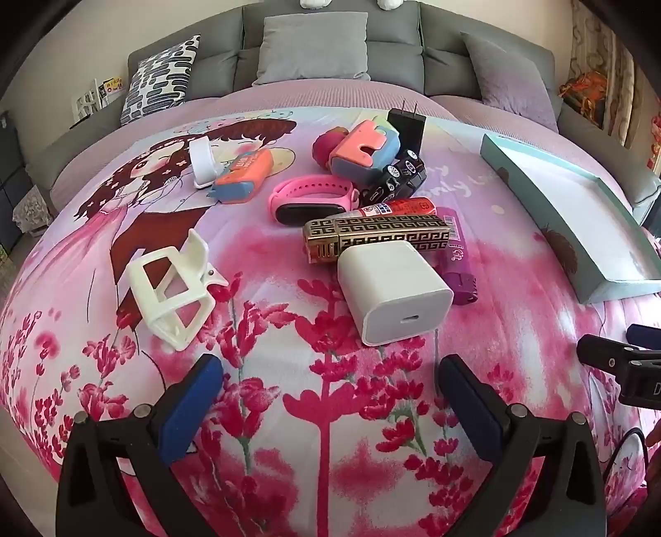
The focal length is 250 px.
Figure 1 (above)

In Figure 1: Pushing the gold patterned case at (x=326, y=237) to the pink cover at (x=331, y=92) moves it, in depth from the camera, farther
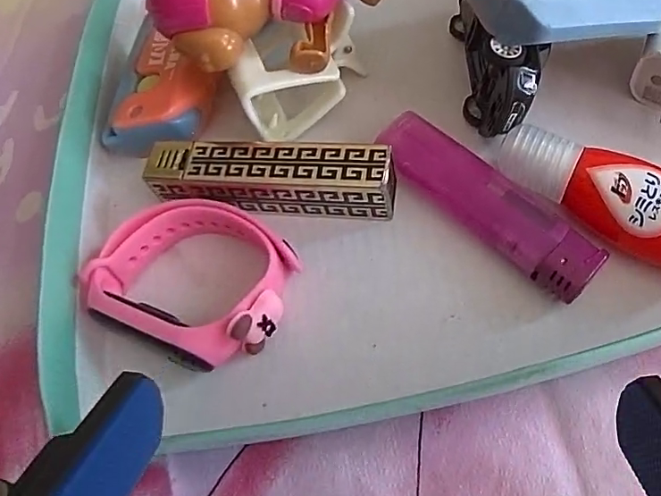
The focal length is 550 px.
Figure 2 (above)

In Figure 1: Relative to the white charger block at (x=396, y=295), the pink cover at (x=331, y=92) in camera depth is farther.
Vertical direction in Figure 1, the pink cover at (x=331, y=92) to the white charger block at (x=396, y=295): down.
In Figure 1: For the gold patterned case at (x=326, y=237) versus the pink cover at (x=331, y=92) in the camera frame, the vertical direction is down.
